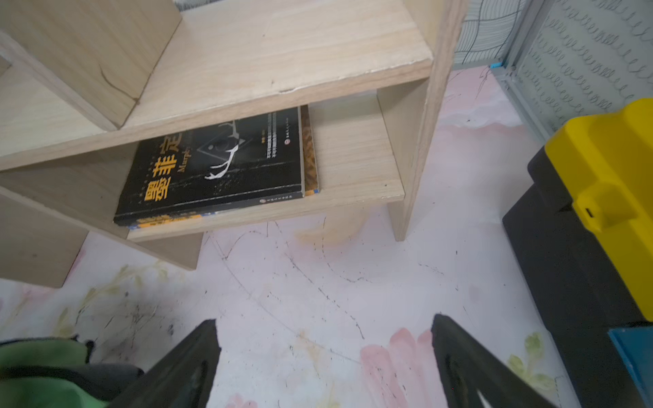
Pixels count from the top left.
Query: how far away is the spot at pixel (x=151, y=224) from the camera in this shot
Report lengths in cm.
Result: 26.3
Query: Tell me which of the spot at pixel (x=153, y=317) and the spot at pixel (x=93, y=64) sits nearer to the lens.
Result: spot at pixel (x=93, y=64)
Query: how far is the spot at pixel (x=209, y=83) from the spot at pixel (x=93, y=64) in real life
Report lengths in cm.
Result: 6.8
